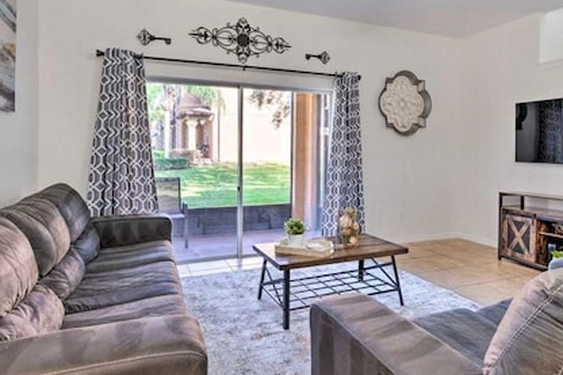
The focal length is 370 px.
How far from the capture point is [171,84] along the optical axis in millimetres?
3691

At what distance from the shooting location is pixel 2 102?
2.17 metres

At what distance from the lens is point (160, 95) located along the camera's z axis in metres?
3.71

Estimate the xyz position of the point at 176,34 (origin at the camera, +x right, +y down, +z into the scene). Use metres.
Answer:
(-1.05, -1.53, 3.55)

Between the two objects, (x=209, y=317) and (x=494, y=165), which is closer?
(x=209, y=317)

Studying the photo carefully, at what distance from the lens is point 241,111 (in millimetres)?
3976

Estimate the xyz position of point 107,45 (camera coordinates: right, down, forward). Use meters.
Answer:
(-1.63, -1.34, 3.33)

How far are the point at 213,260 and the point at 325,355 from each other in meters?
2.77

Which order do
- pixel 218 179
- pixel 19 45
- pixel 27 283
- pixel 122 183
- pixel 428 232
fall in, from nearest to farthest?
pixel 27 283, pixel 19 45, pixel 122 183, pixel 218 179, pixel 428 232

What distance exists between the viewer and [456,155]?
510cm

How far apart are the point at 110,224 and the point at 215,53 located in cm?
199

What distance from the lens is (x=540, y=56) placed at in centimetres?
404

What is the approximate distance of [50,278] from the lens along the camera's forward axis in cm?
179

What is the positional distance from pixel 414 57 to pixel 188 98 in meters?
2.94

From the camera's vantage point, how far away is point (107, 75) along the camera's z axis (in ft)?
10.6

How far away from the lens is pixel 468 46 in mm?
4867

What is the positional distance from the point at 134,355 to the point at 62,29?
10.7 ft

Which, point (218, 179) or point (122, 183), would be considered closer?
point (122, 183)

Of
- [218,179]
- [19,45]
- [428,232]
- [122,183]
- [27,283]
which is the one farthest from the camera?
[428,232]

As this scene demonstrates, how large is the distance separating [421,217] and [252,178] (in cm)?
236

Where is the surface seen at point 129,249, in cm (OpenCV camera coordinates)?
(-108, 43, 266)

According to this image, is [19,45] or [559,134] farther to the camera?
[559,134]

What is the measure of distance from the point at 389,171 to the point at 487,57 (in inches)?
74.7
